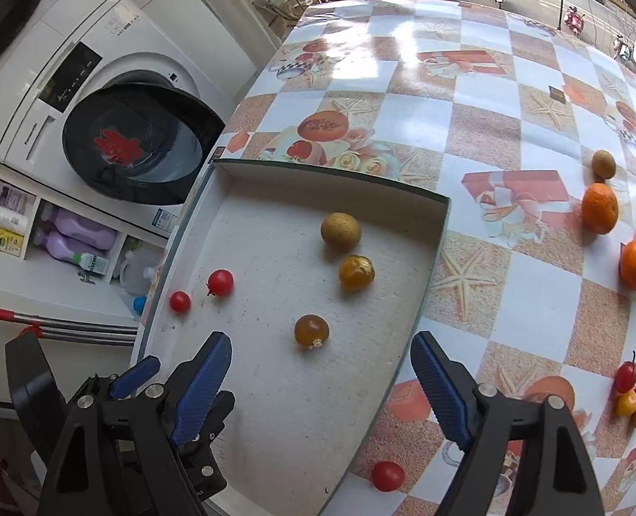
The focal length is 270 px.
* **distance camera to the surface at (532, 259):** 14.4 cm
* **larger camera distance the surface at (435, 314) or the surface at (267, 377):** the surface at (267, 377)
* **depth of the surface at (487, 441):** 4.7 cm
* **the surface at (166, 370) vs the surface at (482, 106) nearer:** the surface at (482, 106)
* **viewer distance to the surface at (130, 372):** 17.5 cm
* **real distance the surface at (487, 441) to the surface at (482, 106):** 25.3 cm
